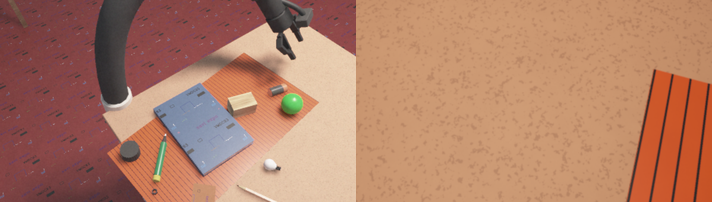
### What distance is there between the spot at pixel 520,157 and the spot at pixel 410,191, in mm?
That's roughly 66 millimetres.

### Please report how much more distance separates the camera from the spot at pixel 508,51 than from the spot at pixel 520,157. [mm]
It's 33 millimetres deeper.

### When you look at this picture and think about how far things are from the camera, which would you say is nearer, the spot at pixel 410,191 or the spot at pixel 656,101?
The spot at pixel 410,191 sits closer.

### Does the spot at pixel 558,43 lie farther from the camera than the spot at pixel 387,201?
Yes.

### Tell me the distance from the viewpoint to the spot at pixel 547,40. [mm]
223 millimetres from the camera.

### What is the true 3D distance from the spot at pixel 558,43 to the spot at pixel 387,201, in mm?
Estimated: 147 millimetres.

